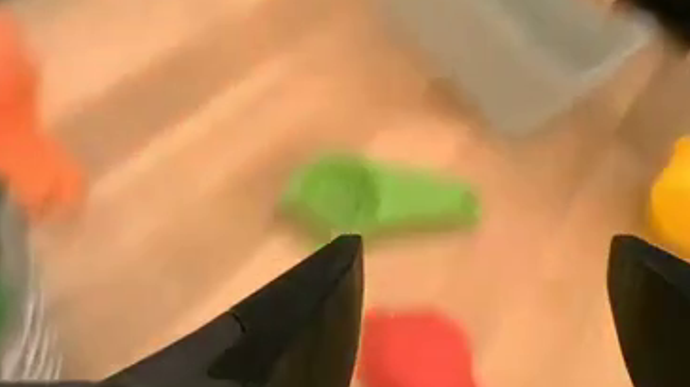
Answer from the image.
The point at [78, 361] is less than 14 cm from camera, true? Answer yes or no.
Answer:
no
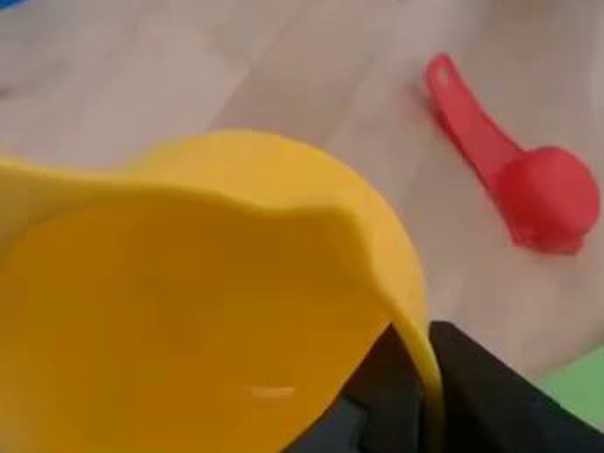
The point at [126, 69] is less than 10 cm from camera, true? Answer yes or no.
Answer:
no
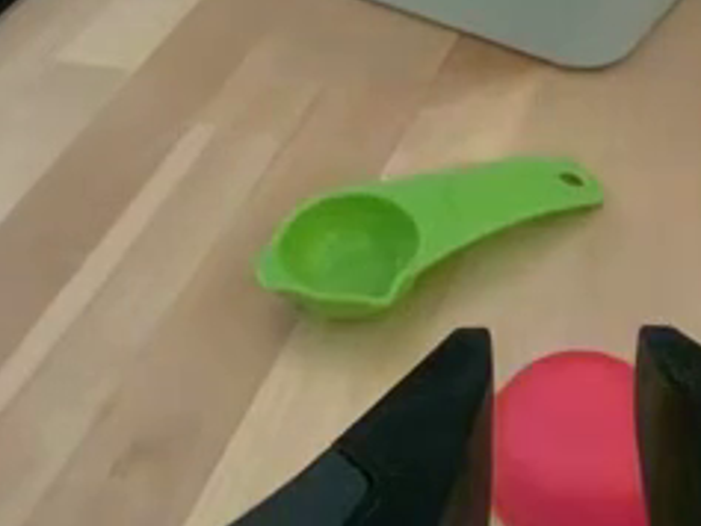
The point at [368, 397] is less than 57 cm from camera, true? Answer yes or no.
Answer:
yes
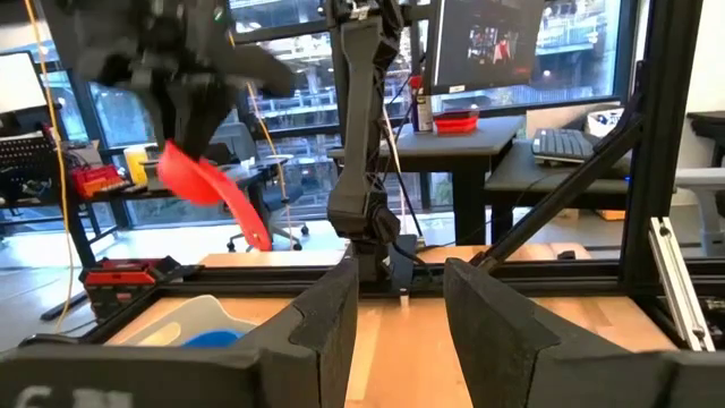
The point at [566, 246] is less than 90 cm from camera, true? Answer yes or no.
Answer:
yes
